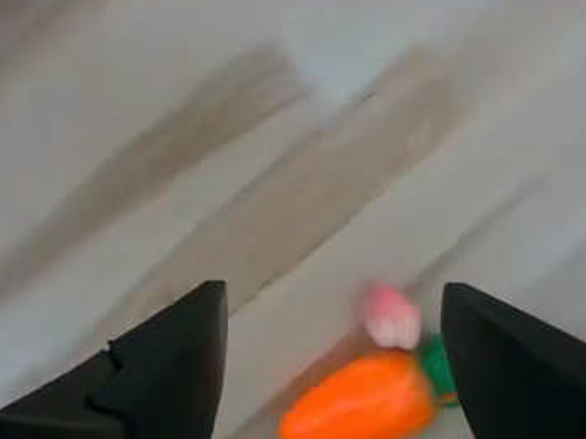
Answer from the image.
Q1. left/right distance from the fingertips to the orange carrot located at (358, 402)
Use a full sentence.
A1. The left-right offset of the orange carrot located at (358, 402) with respect to the end effector is 2.5 cm to the right.

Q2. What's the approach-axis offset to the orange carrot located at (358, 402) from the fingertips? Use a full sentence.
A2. Along where the gripper points, the separation between its tips and the orange carrot located at (358, 402) is 12.3 cm.

